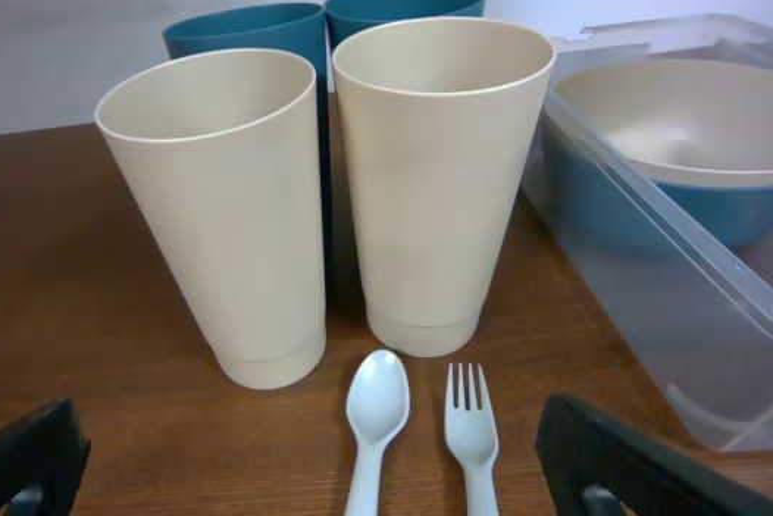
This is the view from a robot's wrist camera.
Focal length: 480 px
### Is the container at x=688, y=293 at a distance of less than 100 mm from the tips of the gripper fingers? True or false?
False.

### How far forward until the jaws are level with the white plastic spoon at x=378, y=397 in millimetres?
Roughly 126 mm.

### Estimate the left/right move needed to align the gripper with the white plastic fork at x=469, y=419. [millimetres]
Right: 79 mm.

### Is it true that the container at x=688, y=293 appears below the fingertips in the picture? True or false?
False.

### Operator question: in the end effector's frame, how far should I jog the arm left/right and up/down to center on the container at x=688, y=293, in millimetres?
Right: 164 mm; down: 35 mm.

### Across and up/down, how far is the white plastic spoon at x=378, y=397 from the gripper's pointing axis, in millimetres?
Right: 34 mm; down: 111 mm.

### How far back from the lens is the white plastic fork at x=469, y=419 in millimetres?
Roughly 245 mm.

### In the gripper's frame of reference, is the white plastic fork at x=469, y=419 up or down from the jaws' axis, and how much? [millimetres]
Down: 113 mm.

